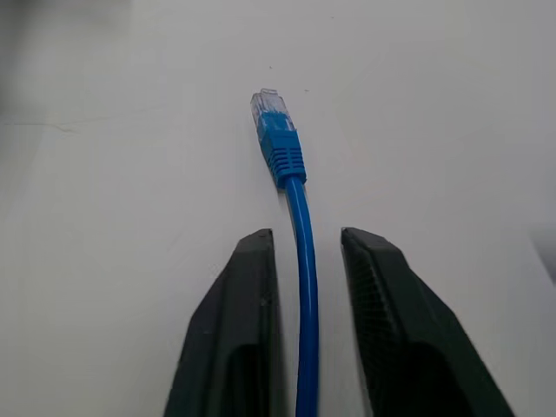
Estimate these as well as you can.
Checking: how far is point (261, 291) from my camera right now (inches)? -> 2.7
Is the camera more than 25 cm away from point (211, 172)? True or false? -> False
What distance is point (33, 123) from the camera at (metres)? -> 0.119
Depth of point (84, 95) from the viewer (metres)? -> 0.127
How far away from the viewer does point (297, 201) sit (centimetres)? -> 10.3
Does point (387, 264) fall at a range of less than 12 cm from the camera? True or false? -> True
